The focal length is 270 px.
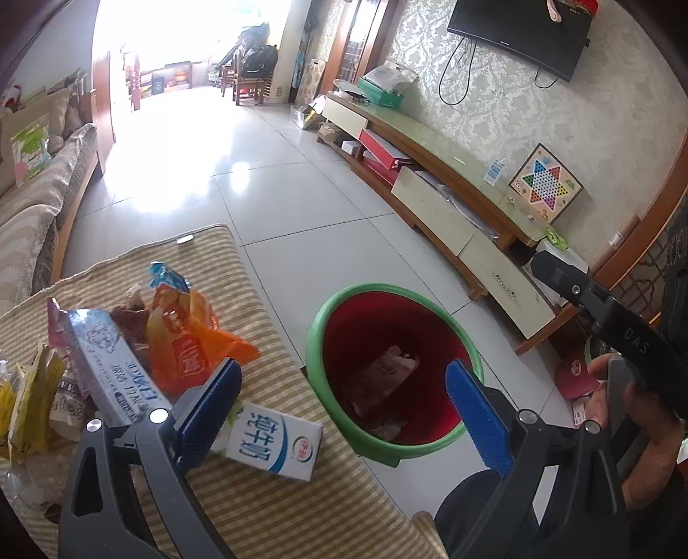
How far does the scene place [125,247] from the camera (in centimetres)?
79.1

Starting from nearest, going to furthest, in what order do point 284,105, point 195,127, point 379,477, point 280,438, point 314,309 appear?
point 280,438 → point 379,477 → point 314,309 → point 195,127 → point 284,105

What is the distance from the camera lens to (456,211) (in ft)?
3.31

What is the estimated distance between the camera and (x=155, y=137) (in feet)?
4.60

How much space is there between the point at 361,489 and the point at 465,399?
6.98 inches

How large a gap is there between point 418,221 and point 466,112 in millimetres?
747

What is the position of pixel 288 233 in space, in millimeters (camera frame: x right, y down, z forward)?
(-227, -229, 1043)

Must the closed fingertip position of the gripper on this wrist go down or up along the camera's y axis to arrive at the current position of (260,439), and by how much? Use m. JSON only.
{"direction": "down", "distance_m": 0.082}

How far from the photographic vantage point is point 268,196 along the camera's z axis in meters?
1.17

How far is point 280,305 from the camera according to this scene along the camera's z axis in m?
0.83

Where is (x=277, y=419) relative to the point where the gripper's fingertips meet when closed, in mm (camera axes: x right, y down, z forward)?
(-54, 69, 58)

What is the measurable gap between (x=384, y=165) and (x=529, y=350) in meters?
1.14

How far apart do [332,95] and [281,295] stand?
1379 millimetres

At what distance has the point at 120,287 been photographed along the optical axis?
0.25 meters

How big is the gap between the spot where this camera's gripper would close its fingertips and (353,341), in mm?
300

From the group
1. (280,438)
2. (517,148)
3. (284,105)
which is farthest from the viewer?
(284,105)

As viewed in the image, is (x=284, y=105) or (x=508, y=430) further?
(x=284, y=105)

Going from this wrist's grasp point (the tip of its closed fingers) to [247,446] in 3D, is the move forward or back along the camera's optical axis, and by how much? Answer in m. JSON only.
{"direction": "forward", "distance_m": 0.039}

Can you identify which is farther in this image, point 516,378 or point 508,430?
point 516,378

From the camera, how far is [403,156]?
1.16 metres

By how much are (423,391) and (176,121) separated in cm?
265.0

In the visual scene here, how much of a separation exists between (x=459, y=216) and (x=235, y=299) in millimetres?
990

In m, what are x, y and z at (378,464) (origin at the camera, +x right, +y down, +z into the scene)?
(0.090, 0.469, 0.597)

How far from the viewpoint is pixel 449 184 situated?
3.269 feet

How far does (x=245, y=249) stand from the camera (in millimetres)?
939

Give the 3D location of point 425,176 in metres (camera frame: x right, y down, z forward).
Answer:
(0.380, -0.533, 1.117)

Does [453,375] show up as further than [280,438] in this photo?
No
